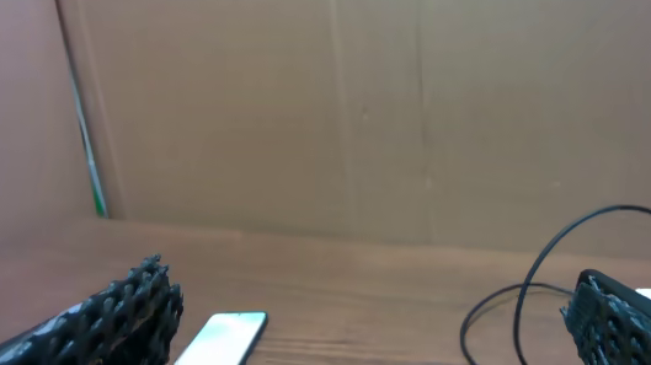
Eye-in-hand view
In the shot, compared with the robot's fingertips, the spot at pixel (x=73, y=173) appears higher.
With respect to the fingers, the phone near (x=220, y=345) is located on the left.
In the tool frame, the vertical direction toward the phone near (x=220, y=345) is down.
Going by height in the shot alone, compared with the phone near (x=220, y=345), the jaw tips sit higher.
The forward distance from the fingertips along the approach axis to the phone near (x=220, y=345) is 0.238 m.
